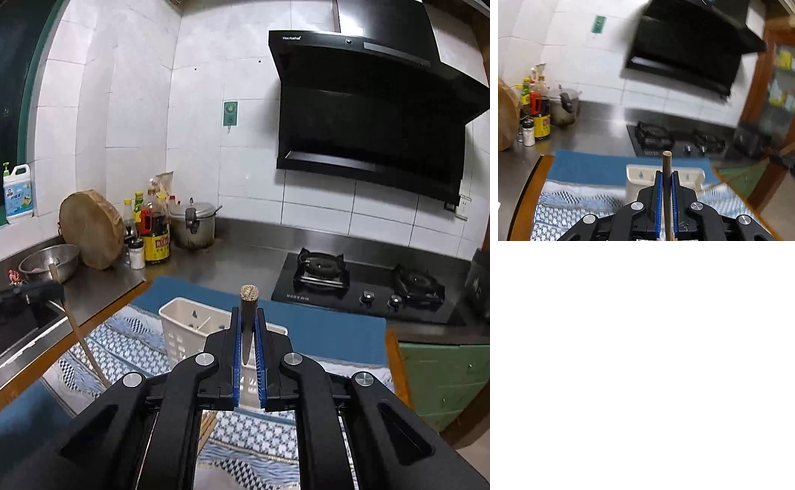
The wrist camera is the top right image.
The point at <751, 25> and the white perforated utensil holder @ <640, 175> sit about 65.1 in from each other.
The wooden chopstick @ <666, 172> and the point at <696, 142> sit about 39.3 in from each other.
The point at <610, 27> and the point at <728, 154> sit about 48.1 in from each other.
